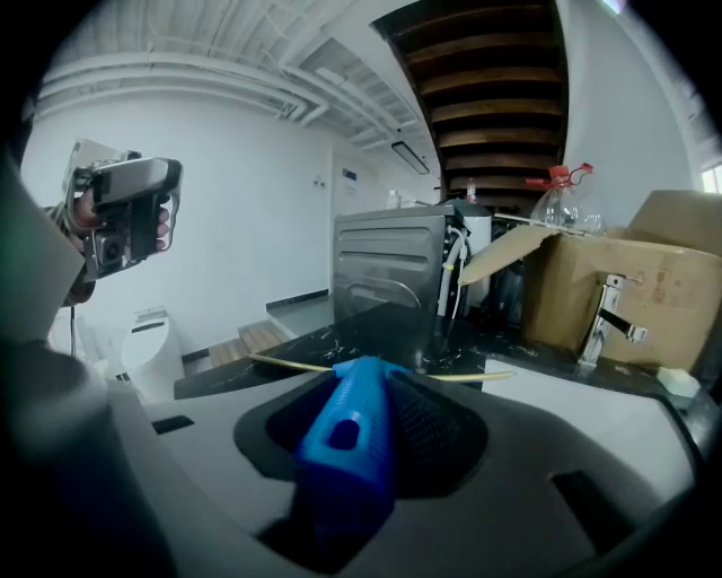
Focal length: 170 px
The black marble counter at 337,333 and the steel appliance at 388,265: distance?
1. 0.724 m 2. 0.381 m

2

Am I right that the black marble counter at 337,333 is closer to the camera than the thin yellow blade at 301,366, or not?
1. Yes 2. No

2

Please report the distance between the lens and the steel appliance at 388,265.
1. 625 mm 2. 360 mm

1

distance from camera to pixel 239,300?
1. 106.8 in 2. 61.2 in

2

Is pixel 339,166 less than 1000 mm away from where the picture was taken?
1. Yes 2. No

2

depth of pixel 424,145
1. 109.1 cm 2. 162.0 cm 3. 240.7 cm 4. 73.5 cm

3

